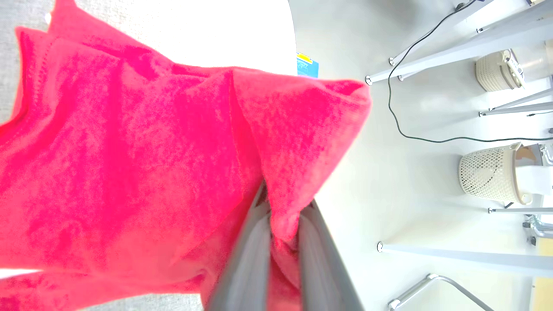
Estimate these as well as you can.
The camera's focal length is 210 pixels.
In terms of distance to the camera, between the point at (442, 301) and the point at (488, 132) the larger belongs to the point at (488, 132).
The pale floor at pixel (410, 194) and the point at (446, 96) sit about 679 millimetres from each other.
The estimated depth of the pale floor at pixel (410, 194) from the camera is 1038 millimetres.
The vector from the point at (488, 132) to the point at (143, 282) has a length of 2030 millimetres.
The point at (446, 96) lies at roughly 1239 millimetres from the camera.
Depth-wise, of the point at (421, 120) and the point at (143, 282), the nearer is the point at (143, 282).
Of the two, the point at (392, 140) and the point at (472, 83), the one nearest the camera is the point at (392, 140).
